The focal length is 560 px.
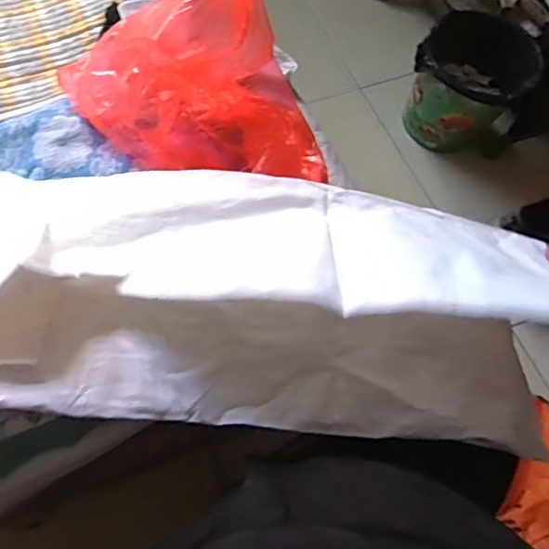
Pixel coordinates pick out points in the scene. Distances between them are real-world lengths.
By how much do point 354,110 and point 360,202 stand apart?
0.858 m

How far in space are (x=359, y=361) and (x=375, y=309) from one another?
0.084 m

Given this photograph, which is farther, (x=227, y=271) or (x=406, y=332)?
(x=406, y=332)

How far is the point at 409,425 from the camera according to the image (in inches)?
20.88

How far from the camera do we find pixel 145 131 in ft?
1.741

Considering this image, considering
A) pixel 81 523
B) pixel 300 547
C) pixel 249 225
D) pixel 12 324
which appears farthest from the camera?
pixel 81 523

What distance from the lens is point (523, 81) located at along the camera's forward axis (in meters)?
1.174

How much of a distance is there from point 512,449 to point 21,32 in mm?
737

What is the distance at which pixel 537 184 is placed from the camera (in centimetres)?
129.9

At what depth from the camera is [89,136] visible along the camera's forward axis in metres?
0.567

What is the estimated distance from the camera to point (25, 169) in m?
0.537

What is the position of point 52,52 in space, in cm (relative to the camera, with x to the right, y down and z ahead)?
(-30.5, -30.3, 69.6)

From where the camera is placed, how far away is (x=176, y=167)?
0.542 meters

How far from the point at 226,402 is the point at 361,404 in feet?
0.385

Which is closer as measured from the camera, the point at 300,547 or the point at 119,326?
the point at 300,547

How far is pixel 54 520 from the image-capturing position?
35.32 inches

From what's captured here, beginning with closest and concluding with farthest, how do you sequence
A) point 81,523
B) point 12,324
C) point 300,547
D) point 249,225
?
point 300,547 < point 12,324 < point 249,225 < point 81,523

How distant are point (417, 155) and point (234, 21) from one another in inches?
32.28

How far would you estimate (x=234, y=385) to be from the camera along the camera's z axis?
1.632ft

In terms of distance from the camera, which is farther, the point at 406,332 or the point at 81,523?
the point at 81,523

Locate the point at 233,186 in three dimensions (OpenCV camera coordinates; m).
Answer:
(-0.041, -0.085, 0.525)

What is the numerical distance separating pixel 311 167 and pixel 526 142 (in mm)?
835

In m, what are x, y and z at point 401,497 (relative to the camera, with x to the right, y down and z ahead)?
(0.080, 0.144, 0.430)
